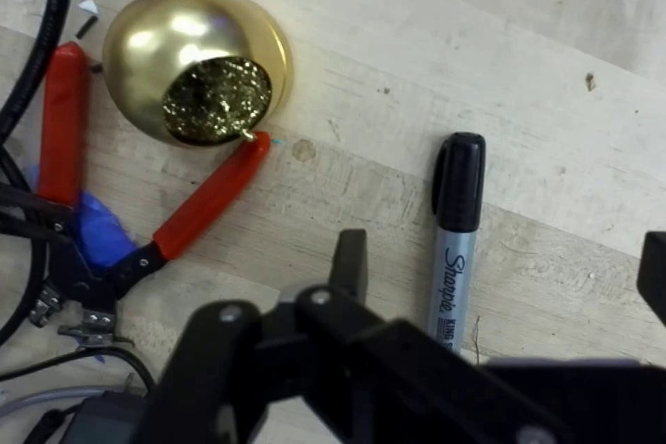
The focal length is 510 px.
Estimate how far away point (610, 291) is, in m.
0.303
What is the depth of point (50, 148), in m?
0.250
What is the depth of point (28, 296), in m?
0.274
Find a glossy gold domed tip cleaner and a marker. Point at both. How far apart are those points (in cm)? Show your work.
Glossy gold domed tip cleaner: at (195, 54), depth ~ 18.6 cm
Marker: at (457, 184), depth ~ 25.7 cm
Difference across the image ~ 11.3 cm
Depth difference = 25.7 - 18.6 = 7.1 cm
Straight-line distance = sqrt(difference across the image**2 + depth difference**2) = sqrt(11.3**2 + 7.1**2) = 13.3 cm
